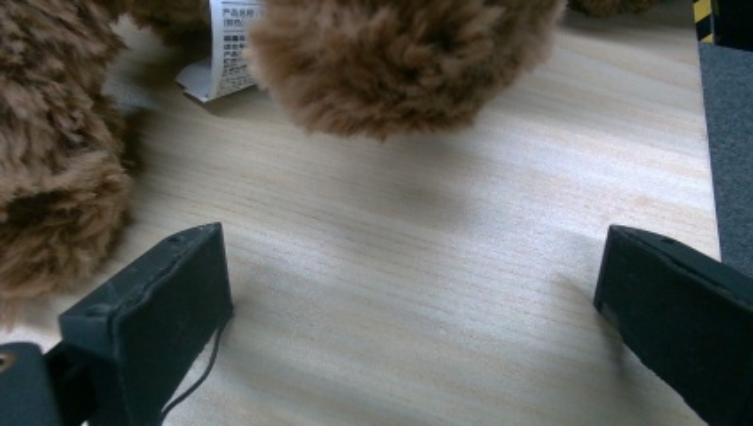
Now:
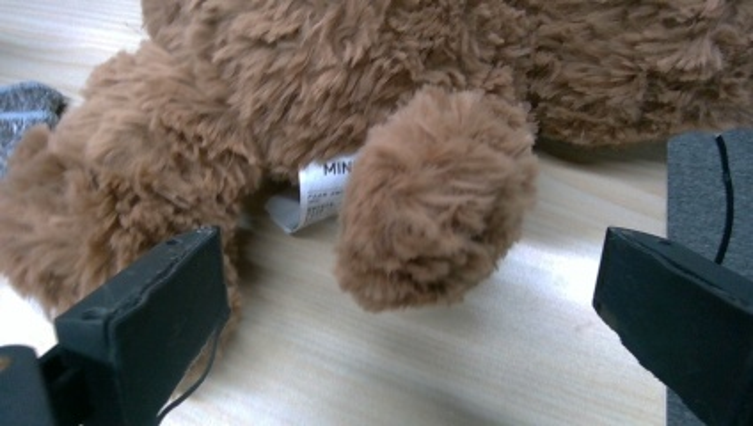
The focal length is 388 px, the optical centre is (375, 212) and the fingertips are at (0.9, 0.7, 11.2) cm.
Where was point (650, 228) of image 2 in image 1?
[685, 101]
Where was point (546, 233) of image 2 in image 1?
[553, 107]
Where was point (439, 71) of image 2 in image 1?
out of view
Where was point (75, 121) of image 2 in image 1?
out of view
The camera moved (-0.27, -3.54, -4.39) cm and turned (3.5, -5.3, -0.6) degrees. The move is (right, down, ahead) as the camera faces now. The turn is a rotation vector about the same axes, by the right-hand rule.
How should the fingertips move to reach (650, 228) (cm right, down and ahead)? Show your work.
Same point in image 1: (685, 101)
Lens distortion: small
Corrected for the turn = (685, 101) rotated by (-3.5, 5.3, 0.6) degrees = (744, 122)
Shift in y = 122 - 228 = -106 px
Pixels from centre = 122 - 212 = -90 px
Depth = (focal length × move down - pixels from centre × move ahead) / shift = (388 × (-3.54) - (-90) × (-4.39)) / (-106) = (-1373.52 - 395.1) / (-106) = -1768.62 / (-106) = 16.7 cm
Right of the camera = (x - centre x) × depth / focal length = (650 - 375) × 16.7 / 388 = 11.8 cm
Down from the camera = (y - centre y) × depth / focal length = (228 - 212) × 16.7 / 388 = 0.7 cm
Offset = (right, down, depth) - fingertips = (11.8, 0.7, 16.7) - (0.9, 0.7, 11.2) = (10.9, 0.0, 5.5) cm
Would the fingertips close on that exact spot? no
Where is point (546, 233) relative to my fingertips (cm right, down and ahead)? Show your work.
Same point in image 1: (553, 107)
Lens distortion: small
Corrected for the turn = (553, 107) rotated by (-3.5, 5.3, 0.6) degrees = (596, 130)
Shift in y = 130 - 233 = -103 px
Pixels from centre = 130 - 212 = -82 px
Depth = (focal length × move down - pixels from centre × move ahead) / shift = (388 × (-3.54) - (-82) × (-4.39)) / (-103) = (-1373.52 - 359.98) / (-103) = -1733.5 / (-103) = 16.8 cm
Right of the camera = (x - centre x) × depth / focal length = (546 - 375) × 16.8 / 388 = 7.4 cm
Down from the camera = (y - centre y) × depth / focal length = (233 - 212) × 16.8 / 388 = 0.9 cm
Offset = (right, down, depth) - fingertips = (7.4, 0.9, 16.8) - (0.9, 0.7, 11.2) = (6.5, 0.2, 5.6) cm
Would the fingertips close on that exact spot? no
